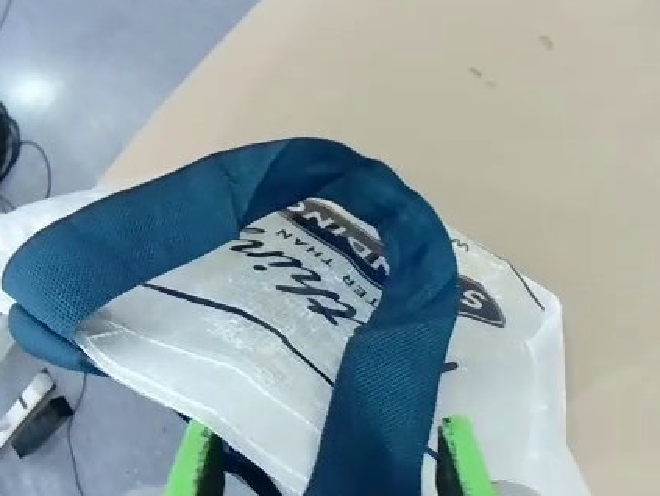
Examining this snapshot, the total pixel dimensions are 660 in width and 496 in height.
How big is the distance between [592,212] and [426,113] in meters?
0.143

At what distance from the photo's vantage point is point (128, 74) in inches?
55.08

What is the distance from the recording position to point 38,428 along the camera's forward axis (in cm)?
153.0

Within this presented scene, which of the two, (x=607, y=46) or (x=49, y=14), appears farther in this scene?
(x=49, y=14)

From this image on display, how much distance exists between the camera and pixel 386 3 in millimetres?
416

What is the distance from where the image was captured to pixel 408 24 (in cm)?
41.2

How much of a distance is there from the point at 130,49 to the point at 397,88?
3.986 feet

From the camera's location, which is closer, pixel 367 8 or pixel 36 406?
pixel 367 8

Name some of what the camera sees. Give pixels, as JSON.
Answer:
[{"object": "navy strap", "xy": [381, 406]}, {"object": "bag", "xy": [233, 343]}]

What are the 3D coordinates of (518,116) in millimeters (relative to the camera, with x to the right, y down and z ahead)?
(138, -99, 394)

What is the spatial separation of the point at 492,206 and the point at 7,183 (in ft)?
5.133

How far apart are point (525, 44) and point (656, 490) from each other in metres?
0.366

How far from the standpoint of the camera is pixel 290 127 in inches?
17.23

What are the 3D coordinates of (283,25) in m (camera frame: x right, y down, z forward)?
(-0.039, -0.182, 0.437)

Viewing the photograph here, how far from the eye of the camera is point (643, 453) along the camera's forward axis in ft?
1.219

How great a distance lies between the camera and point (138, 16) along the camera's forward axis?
138.5 centimetres

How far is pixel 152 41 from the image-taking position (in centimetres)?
137.9
